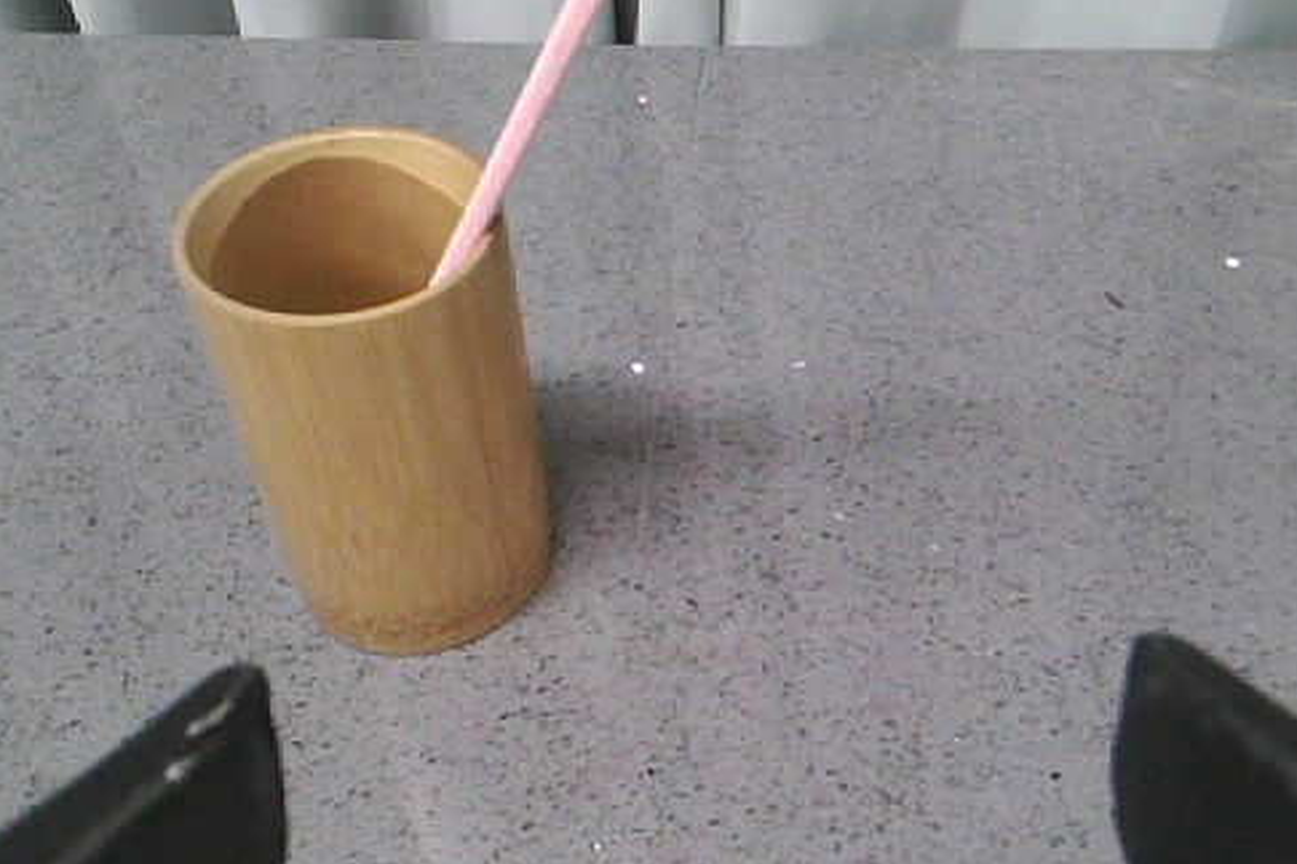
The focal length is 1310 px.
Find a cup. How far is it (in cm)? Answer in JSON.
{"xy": [381, 391], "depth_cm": 30.8}
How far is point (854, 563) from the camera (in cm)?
40.6
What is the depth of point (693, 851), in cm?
33.9
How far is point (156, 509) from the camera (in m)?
0.429
